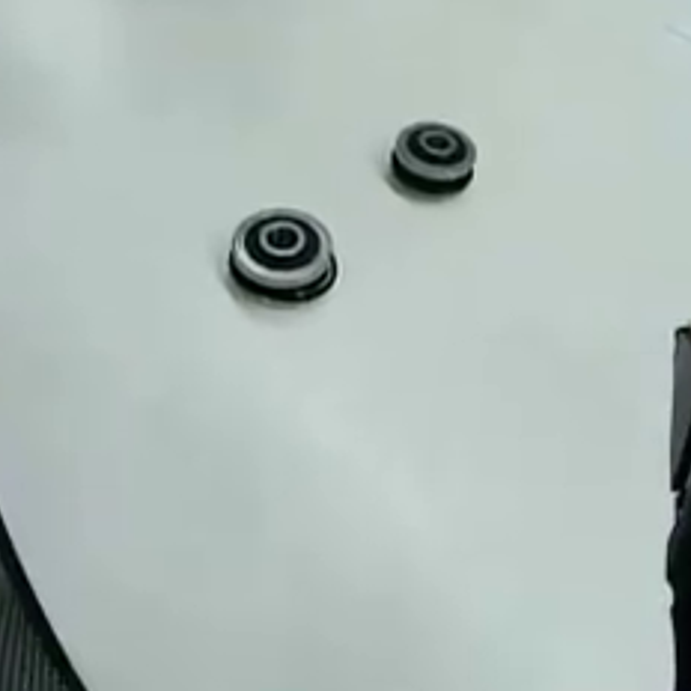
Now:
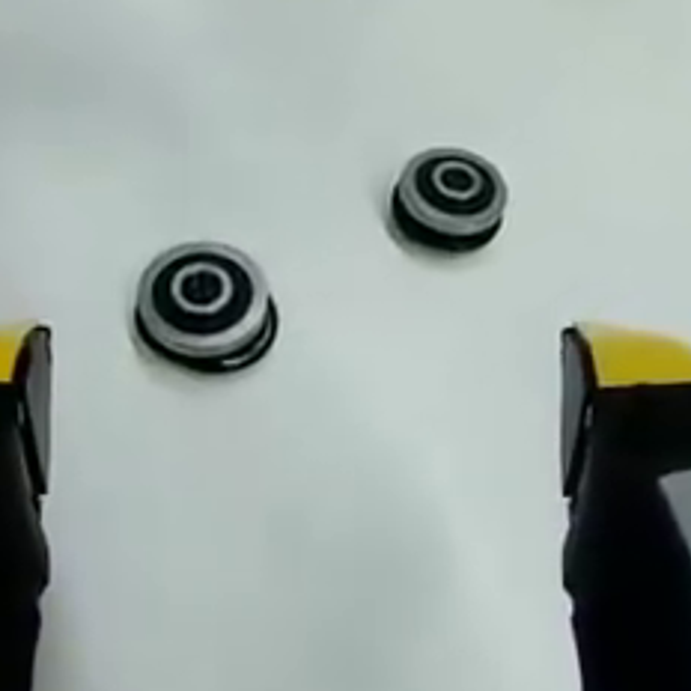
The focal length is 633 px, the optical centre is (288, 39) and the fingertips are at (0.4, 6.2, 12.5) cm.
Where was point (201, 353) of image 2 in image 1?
[286, 286]
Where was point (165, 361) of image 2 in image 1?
[254, 297]
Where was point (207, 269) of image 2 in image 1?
[284, 225]
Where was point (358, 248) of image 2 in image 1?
[369, 198]
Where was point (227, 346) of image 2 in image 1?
[306, 279]
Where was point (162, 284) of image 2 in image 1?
[252, 238]
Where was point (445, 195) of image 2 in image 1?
[431, 153]
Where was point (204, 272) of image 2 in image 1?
[282, 227]
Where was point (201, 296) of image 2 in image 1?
[282, 244]
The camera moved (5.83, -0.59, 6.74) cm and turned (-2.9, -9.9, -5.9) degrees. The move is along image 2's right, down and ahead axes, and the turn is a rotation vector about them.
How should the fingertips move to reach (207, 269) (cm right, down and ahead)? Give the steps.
In image 1: (284, 225)
Lens distortion: small
With the camera's turn undone = (284, 225) rotated by (2.9, 9.9, 5.9) degrees = (376, 197)
Shift in x = 376 - 207 = 169 px
Pixels from centre = 376 - 288 = 88 px
Depth = (focal length * move right - pixels from centre * move ahead) / shift = (633 * 5.83 - 88 * 6.74) / 169 = (3690.39 - 593.12) / 169 = 3097.27 / 169 = 18.3 cm
Right of the camera: about -2.5 cm
Down from the camera: about 7.0 cm
Offset = (right, down, depth) - fingertips = (-2.5, 7.0, 18.3) - (0.4, 6.2, 12.5) = (-2.9, 0.8, 5.8) cm
Between the fingers? no
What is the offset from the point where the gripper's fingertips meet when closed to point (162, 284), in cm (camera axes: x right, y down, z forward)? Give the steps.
In image 1: (252, 238)
Lens distortion: noticeable, but triangulation still works here
With the camera's turn undone = (252, 238) rotated by (2.9, 9.9, 5.9) degrees = (343, 205)
Shift in x = 343 - 162 = 181 px
Pixels from centre = 343 - 288 = 55 px
Depth = (focal length * move right - pixels from centre * move ahead) / shift = (633 * 5.83 - 55 * 6.74) / 181 = (3690.39 - 370.7) / 181 = 3319.69 / 181 = 18.3 cm
Right of the camera: about -3.9 cm
Down from the camera: about 7.6 cm
Offset = (right, down, depth) - fingertips = (-3.9, 7.6, 18.3) - (0.4, 6.2, 12.5) = (-4.3, 1.4, 5.8) cm
Between the fingers? no
